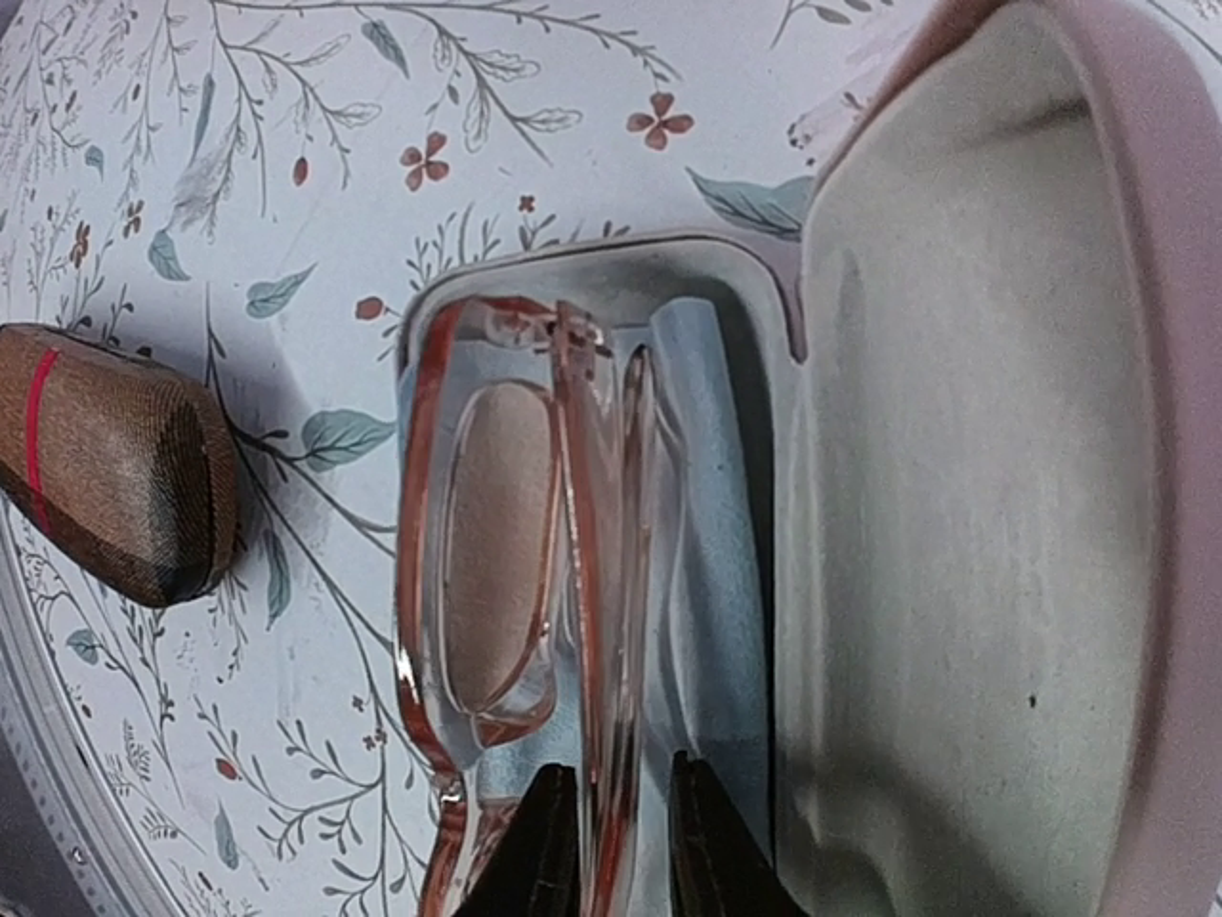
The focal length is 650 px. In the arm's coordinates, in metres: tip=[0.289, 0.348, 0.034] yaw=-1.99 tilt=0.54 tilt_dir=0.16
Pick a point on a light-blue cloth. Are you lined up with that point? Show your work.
Light-blue cloth: pixel (707, 669)
Spot straight below the gripper: (665, 725)
Gap right in the image ≈ 0.011 m
Gap up in the image ≈ 0.016 m
Image right, in the arm's axes = (cos(yaw), sin(yaw)) = (cos(-1.99), sin(-1.99)) = (-0.407, -0.913)
Image up, in the arm's axes = (-sin(yaw), cos(yaw)) = (0.913, -0.407)
Move = gap right · image right + gap up · image up = 0.011 · (-0.407, -0.913) + 0.016 · (0.913, -0.407) = (0.010, -0.017) m
Goal = tip + move = (0.289, 0.348) + (0.010, -0.017) = (0.299, 0.331) m
Distance to move = √(0.010² + (-0.017)²) = 0.01972 m
Lined up (within 0.02 m)? 0.01972 < 0.02, so yes
